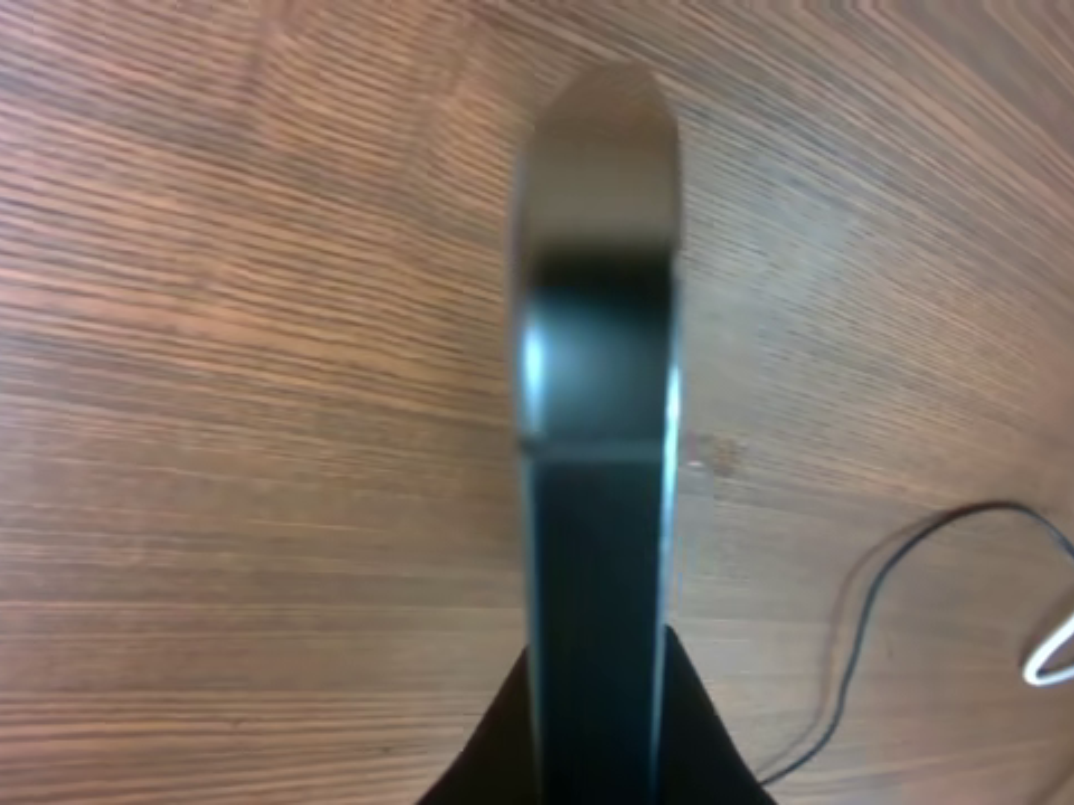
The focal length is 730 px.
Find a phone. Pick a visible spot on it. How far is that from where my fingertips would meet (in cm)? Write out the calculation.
Where the fingertips would meet: at (600, 661), depth ≈ 9.5 cm
Phone: at (596, 403), depth ≈ 4.8 cm
Ahead = object depth - fingertip depth = 4.8 - 9.5 = -4.7 cm
Right of the fingertips ≈ 0.0 cm
Down from the fingertips ≈ -3.4 cm
Straight-line distance = sqrt(ahead^2 + right^2 + down^2) = sqrt((-4.7)^2 + 0.0^2 + (-3.4)^2) = 5.8 cm
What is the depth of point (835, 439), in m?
0.296
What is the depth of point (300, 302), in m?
0.181
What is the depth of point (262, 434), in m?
0.196
